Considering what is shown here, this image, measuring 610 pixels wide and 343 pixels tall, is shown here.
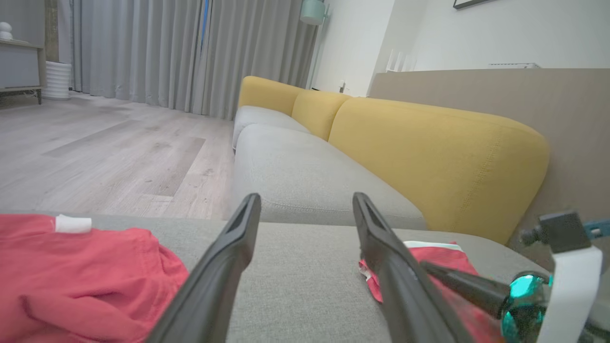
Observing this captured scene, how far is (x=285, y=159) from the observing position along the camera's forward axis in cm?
80.3

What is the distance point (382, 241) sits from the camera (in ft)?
0.260

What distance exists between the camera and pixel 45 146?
4.019 feet

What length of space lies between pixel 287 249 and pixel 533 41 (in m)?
1.496

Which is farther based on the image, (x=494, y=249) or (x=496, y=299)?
(x=494, y=249)

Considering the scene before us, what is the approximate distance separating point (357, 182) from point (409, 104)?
0.553 metres

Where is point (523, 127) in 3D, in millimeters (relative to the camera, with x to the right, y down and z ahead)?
(648, -163, 665)

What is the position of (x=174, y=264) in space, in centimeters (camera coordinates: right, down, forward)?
(-12.9, 8.1, 22.7)

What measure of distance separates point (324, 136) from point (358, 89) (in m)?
0.603

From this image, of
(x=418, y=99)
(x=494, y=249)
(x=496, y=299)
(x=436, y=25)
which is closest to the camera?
(x=496, y=299)

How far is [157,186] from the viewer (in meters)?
1.139

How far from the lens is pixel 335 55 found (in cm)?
250.2

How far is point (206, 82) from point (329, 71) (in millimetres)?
1676

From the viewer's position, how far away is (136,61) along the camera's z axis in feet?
9.171

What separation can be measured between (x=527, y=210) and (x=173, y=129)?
2.501 meters

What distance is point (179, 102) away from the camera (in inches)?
122.43

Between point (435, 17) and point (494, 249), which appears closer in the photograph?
point (494, 249)

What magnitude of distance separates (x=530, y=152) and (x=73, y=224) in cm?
98.0

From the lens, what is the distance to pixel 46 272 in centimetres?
16.3

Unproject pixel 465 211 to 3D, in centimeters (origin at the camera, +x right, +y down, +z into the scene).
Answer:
(48.2, 8.7, 69.0)

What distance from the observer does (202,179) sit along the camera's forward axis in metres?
1.331

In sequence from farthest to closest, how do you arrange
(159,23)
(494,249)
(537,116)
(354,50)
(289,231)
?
(159,23), (354,50), (537,116), (494,249), (289,231)

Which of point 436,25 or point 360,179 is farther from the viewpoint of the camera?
point 436,25
